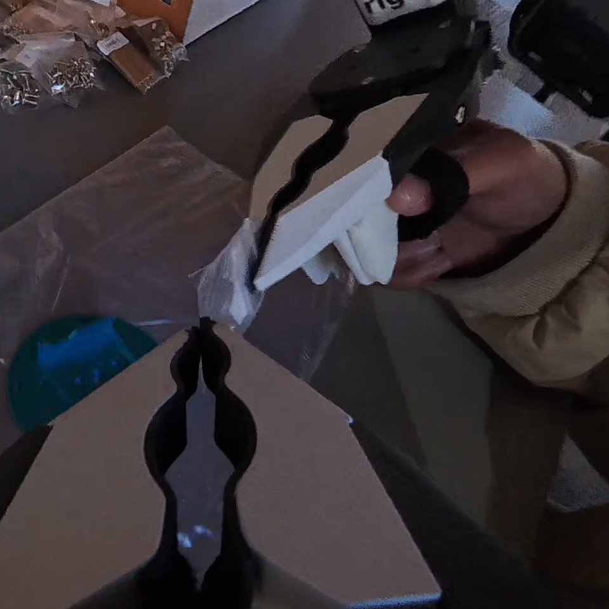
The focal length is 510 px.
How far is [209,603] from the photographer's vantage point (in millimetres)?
188

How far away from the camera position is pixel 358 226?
21.4 centimetres

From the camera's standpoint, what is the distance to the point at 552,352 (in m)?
0.324

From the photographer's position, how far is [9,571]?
0.189ft

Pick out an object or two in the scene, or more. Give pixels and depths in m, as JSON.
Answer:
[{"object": "round blue metal plate", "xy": [60, 371], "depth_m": 0.219}]

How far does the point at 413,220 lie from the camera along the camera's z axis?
239 mm

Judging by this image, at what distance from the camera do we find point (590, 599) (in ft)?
0.978

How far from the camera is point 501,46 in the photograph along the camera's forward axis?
3.436 metres
